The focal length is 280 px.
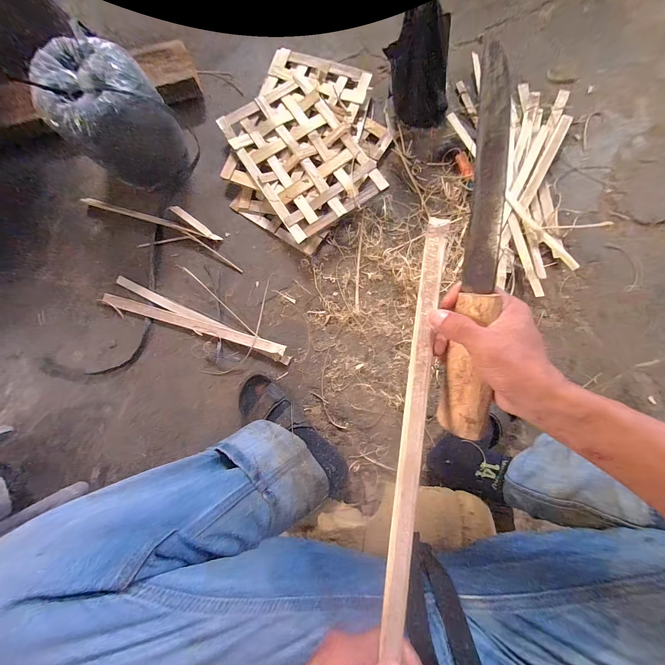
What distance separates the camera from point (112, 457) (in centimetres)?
58.7

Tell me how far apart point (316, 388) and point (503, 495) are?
36.5 centimetres

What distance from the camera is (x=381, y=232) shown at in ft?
2.030

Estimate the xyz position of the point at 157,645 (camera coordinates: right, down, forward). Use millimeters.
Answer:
(-128, 229, 205)

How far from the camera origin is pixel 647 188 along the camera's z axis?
64.6 centimetres

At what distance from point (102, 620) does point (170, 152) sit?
2.319 feet

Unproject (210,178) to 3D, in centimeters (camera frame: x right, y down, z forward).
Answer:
(-26.9, -33.9, 61.7)

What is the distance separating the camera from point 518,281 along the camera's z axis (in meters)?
0.598

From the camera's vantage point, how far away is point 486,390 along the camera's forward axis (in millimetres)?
241

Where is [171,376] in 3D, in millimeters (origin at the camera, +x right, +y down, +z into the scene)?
(-351, 96, 612)

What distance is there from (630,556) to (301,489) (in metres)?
0.362

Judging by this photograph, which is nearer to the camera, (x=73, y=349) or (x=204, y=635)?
(x=204, y=635)

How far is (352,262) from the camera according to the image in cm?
61.9

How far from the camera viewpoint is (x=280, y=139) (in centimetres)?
61.5

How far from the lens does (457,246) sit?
1.984 ft

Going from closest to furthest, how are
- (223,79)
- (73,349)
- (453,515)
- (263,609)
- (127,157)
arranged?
(263,609), (453,515), (127,157), (73,349), (223,79)

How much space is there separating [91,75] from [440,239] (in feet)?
2.057

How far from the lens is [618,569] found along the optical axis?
0.266 metres

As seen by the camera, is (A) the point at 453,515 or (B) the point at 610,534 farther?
(A) the point at 453,515

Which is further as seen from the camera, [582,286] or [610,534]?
[582,286]

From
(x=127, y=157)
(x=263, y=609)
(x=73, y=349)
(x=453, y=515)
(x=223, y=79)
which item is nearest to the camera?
(x=263, y=609)

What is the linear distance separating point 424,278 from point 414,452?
0.521 ft

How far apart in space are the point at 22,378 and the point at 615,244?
4.393 ft
